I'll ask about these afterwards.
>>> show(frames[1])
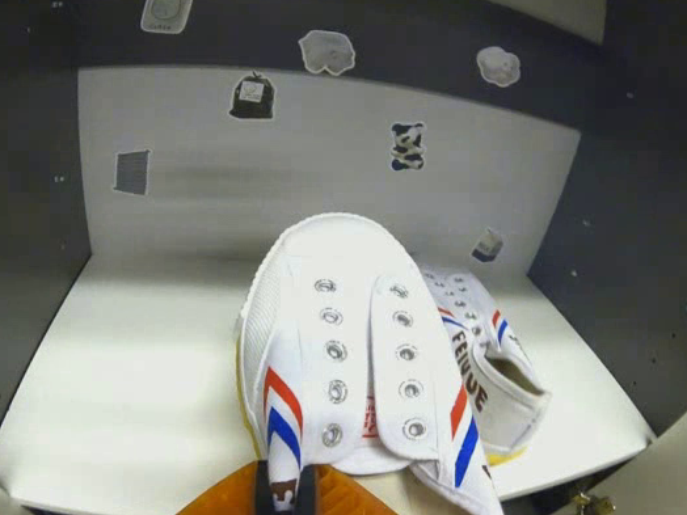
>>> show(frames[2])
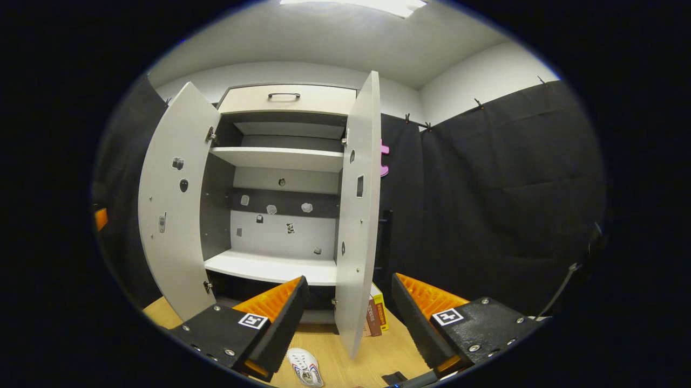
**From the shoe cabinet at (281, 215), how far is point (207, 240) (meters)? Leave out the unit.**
0.379

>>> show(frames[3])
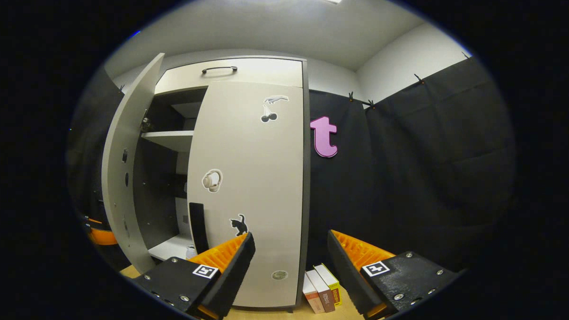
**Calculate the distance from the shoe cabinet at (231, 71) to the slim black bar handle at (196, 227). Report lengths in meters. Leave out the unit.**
0.443

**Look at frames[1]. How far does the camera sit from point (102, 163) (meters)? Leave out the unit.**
0.312

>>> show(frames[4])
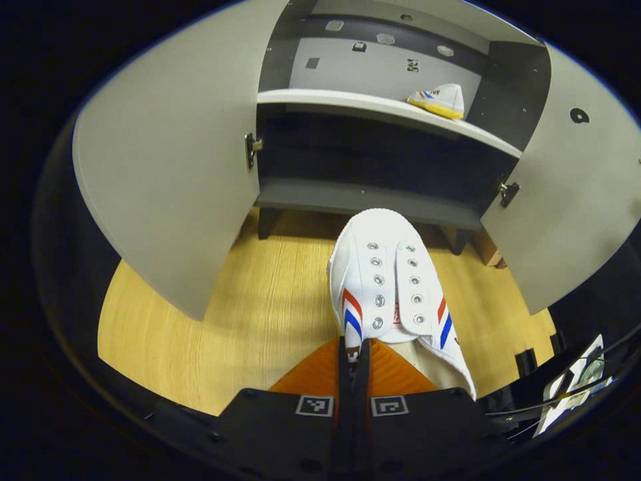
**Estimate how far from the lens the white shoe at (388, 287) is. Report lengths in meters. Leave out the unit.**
0.145

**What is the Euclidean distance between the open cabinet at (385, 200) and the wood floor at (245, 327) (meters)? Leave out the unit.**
0.360

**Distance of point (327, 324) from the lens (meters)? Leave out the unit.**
0.332

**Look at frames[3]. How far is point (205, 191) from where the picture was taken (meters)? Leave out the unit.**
0.253

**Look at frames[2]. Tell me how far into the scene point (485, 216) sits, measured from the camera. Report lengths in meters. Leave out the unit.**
0.648

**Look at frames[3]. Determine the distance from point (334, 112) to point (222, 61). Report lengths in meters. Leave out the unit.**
0.706

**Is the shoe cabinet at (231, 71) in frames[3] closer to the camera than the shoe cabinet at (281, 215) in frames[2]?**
yes

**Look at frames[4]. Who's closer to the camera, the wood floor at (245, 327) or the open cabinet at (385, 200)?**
wood floor

